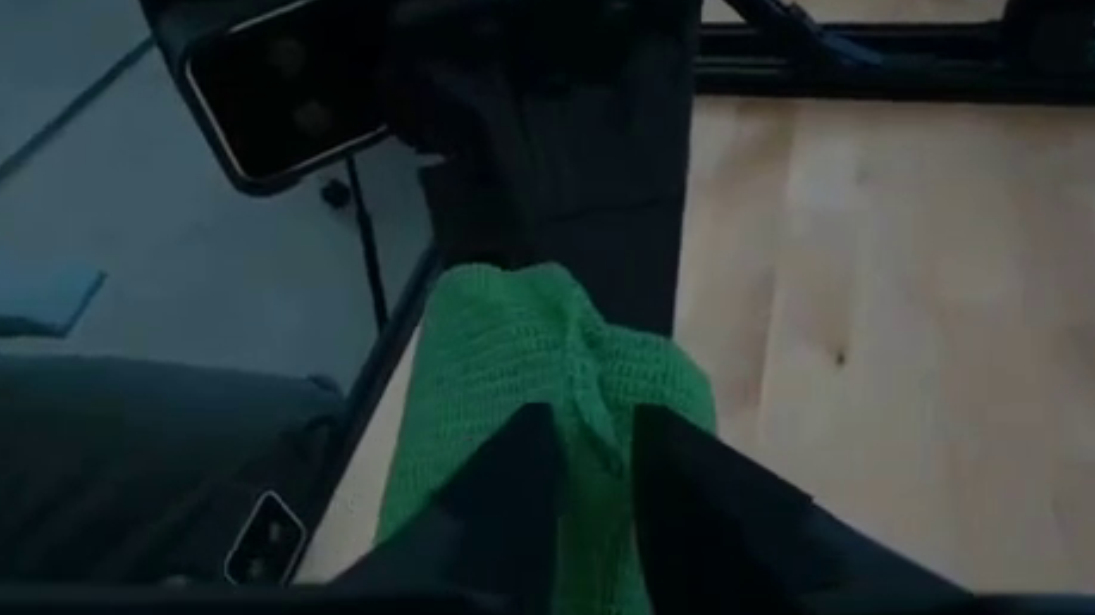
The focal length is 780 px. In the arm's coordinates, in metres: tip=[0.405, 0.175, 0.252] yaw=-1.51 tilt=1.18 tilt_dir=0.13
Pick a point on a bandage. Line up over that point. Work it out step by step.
Bandage: pixel (523, 373)
Spot straight below the gripper: (594, 455)
Gap right in the picture ≈ -0.009 m
Gap up in the picture ≈ 0.012 m
Picture right, in the arm's axes = (cos(yaw), sin(yaw)) = (cos(-1.51), sin(-1.51)) = (0.061, -0.998)
Picture up, in the arm's axes = (-sin(yaw), cos(yaw)) = (0.998, 0.061)
Move = gap right × picture right + gap up × picture up = -0.009 × (0.061, -0.998) + 0.012 × (0.998, 0.061) = (0.011, 0.010) m
Goal = tip + move = (0.405, 0.175) + (0.011, 0.010) = (0.416, 0.185) m
Distance to move = √(0.011² + 0.010²) = 0.015 m
Lined up already (within 0.02 m)? 0.015 < 0.02, so yes
